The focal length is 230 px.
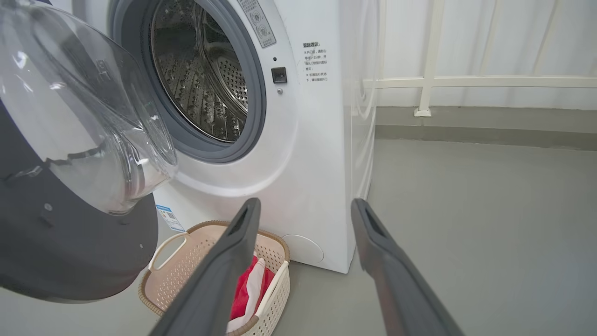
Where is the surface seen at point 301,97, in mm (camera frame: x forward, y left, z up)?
(339, -5, 105)

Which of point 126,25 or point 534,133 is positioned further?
point 534,133

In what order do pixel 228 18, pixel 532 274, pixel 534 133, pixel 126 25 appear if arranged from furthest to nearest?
pixel 534 133 → pixel 532 274 → pixel 126 25 → pixel 228 18

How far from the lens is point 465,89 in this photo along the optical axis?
108.5 cm

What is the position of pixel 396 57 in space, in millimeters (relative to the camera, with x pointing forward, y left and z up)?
(1054, -458, 516)

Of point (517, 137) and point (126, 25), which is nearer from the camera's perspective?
point (126, 25)

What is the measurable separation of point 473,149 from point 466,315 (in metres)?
0.749

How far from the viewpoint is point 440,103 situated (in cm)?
116.2

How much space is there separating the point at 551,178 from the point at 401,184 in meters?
0.494

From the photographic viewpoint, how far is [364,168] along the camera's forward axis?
617mm

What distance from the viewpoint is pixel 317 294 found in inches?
21.14

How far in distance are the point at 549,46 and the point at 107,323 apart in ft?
5.720

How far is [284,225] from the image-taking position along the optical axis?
1.689ft

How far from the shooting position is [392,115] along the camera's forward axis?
44.84 inches

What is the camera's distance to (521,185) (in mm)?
738

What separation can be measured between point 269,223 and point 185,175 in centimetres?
24.9

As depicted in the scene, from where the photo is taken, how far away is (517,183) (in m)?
0.748

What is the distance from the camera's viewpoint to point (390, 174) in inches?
34.90

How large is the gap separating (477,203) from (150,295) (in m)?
0.923

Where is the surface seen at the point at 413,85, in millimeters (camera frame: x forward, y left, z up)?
(1048, -536, 380)

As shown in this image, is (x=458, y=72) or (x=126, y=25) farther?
(x=458, y=72)

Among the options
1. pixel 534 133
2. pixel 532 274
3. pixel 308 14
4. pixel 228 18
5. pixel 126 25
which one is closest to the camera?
pixel 308 14

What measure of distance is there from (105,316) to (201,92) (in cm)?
64.5
